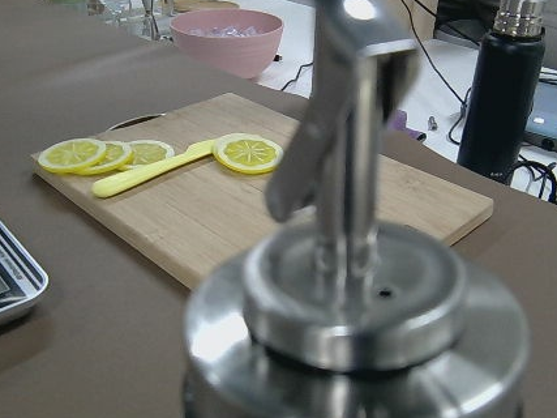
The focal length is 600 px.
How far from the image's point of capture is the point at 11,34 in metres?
0.916

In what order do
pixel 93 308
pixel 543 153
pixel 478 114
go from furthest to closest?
pixel 543 153 > pixel 478 114 > pixel 93 308

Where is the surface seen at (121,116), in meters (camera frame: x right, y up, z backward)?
(-0.169, 0.099, -0.655)

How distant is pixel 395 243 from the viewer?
0.590ft

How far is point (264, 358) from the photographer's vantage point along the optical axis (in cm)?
15.8

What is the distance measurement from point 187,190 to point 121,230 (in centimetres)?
6.5

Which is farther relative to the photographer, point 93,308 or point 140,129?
point 140,129

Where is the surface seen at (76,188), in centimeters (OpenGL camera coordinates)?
(-16.2, 1.6, -48.6)

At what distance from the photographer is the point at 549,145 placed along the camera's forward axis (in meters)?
0.834

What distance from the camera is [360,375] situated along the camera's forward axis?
15.1 cm

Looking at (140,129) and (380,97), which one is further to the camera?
(140,129)

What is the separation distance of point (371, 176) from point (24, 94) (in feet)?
2.133

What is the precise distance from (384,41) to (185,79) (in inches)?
25.54

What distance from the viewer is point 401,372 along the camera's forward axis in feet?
0.500

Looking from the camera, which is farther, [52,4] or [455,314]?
[52,4]

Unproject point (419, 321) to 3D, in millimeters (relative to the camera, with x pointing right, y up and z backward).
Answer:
(35, -28, -151)

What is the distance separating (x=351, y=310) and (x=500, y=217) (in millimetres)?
377

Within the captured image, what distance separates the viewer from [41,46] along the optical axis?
2.843 feet

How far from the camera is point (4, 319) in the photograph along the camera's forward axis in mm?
364

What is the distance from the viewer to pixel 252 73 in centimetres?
102.0

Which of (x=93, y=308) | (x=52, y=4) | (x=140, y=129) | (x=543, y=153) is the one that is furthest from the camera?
(x=52, y=4)

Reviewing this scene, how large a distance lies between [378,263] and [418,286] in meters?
0.014

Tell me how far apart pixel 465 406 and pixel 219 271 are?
0.274ft
